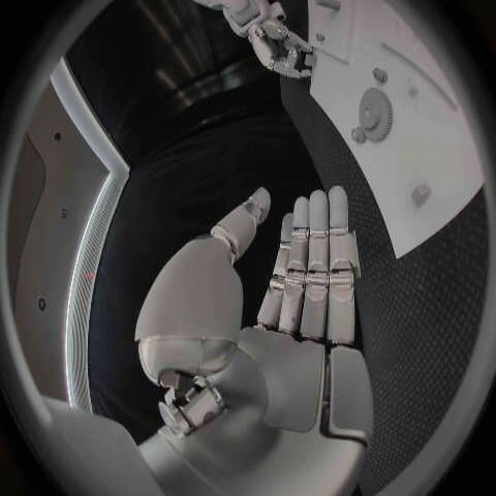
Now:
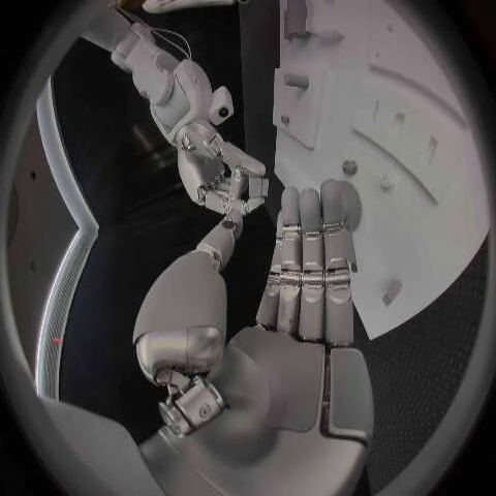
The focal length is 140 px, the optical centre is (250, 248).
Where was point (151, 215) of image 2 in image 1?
[181, 150]
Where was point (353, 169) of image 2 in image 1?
[384, 78]
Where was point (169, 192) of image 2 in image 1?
[199, 127]
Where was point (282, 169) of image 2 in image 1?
[317, 89]
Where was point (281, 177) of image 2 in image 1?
[316, 96]
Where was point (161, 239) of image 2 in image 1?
[192, 170]
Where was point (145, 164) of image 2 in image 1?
[172, 101]
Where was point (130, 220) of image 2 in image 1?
[160, 158]
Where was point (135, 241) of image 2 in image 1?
[166, 175]
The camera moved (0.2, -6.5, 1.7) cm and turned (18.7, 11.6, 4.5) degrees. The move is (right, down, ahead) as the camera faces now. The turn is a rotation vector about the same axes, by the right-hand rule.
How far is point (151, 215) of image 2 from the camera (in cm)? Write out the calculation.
In image 1: (181, 150)
Lens distortion: too large to triangulate
Depth ≈ 115.8 cm
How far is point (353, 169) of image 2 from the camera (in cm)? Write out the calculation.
In image 1: (384, 78)
Lens distortion: too large to triangulate
Depth ≈ 13.6 cm
